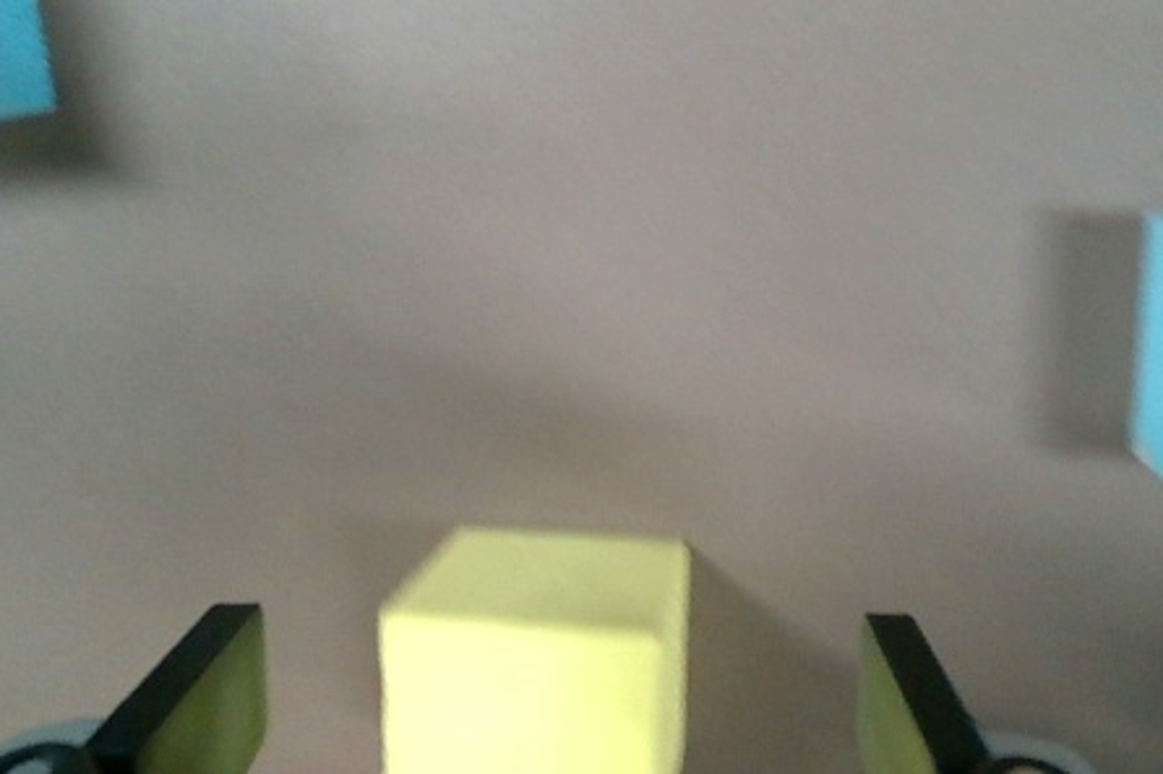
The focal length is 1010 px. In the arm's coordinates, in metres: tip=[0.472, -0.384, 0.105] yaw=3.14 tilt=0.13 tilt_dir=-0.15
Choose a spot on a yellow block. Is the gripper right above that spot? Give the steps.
Yellow block: at (535, 702)
Going straight down, the gripper lands at: (644, 481)
Gap right in the image ≈ -0.018 m
Gap up in the image ≈ -0.033 m
Image right, in the arm's axes = (cos(yaw), sin(yaw)) = (cos(3.14), sin(3.14)) = (-1.000, 0.002)
Image up, in the arm's axes = (-sin(yaw), cos(yaw)) = (-0.002, -1.000)
Move = gap right × image right + gap up × image up = -0.018 × (-1.000, 0.002) + (-0.033) × (-0.002, -1.000) = (0.018, 0.033) m
New position = tip + move = (0.472, -0.384) + (0.018, 0.033) = (0.490, -0.351) m
Distance to move = √(0.018² + 0.033²) = 0.038 m
Lined up (within 0.02 m)? 0.038 ≥ 0.02, so no
